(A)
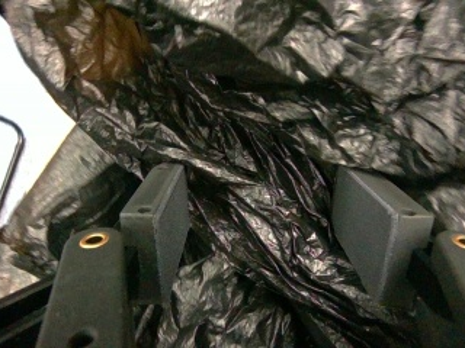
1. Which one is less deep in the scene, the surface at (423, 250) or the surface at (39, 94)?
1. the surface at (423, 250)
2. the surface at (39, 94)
1.
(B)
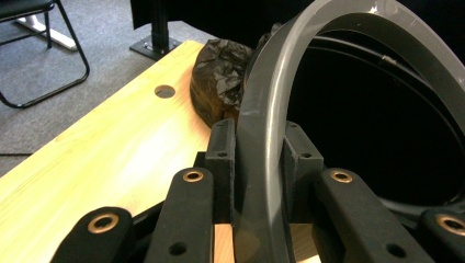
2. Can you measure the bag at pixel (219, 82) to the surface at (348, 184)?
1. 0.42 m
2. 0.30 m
1.
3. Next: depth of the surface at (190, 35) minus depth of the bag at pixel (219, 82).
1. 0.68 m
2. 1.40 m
2.
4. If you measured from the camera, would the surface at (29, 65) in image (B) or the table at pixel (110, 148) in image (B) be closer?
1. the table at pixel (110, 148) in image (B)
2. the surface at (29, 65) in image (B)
1.
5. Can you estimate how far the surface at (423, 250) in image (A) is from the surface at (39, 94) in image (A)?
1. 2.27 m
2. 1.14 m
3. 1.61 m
3.
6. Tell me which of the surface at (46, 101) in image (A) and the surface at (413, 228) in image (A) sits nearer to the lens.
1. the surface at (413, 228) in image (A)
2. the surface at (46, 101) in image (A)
1.
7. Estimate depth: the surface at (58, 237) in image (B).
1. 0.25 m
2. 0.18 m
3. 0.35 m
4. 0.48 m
3.
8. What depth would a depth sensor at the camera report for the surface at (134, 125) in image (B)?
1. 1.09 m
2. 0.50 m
2.
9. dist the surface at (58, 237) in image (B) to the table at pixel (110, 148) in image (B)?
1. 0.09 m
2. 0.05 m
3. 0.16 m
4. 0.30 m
3.
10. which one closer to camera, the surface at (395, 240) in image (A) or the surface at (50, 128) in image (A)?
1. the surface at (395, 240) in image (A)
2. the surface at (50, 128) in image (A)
1.
